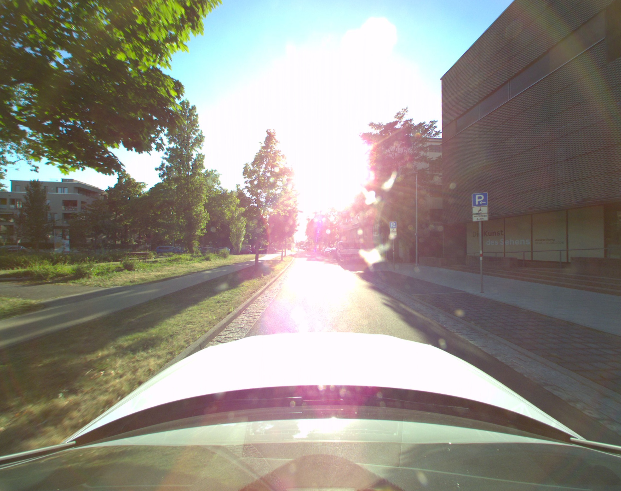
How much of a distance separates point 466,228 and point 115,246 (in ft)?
233

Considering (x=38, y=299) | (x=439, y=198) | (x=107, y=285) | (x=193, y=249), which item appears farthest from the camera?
(x=193, y=249)

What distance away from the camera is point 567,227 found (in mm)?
11334

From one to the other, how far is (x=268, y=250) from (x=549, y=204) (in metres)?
48.2

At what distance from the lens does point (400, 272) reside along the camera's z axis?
13.5 metres

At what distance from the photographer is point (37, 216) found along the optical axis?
146ft

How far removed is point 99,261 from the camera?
57.1 ft

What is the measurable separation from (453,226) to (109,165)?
20521mm

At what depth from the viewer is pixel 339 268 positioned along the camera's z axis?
16.6 metres

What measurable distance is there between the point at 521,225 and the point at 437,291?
1033cm

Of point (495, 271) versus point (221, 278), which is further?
point (495, 271)

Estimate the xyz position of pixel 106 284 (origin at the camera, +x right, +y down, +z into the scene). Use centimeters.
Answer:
(-750, 145, 834)

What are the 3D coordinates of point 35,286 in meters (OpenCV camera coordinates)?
(-8.69, 1.30, 7.23)

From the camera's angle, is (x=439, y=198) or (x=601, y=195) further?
(x=439, y=198)

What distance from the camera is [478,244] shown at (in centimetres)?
1661

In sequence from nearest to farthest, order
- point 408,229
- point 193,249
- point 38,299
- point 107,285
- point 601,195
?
point 38,299
point 107,285
point 601,195
point 408,229
point 193,249

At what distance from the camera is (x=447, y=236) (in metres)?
18.8

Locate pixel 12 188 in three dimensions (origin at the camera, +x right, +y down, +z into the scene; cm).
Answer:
(-6779, -1228, 5201)

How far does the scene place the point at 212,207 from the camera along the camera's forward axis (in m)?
48.6

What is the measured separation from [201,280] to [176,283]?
0.89 m

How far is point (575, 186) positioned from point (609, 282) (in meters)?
5.38

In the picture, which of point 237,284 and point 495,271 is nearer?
point 237,284

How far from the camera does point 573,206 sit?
1027 centimetres
